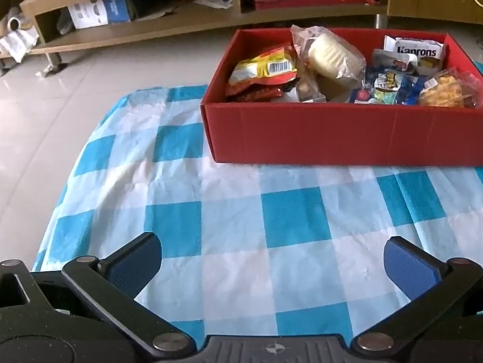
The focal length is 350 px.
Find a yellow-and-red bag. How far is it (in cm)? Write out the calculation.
Position in the image: (262, 70)
Opposite edges: (230, 76), (294, 61)
Size in pixels = sqrt((294 - 230)**2 + (76 - 61)**2) = 66 px
Physical size ~ 6.8 cm
Distance = focal length * physical size / size in pixels = 350 * 6.8 / 66 = 36.1 cm
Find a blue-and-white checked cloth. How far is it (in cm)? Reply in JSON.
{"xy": [290, 226], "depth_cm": 28.9}
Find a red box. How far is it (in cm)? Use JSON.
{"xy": [350, 133], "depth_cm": 29.5}
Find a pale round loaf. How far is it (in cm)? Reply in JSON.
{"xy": [334, 59], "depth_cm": 33.8}
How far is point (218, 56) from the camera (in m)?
0.957
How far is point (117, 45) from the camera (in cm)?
107.9
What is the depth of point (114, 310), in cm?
6.9
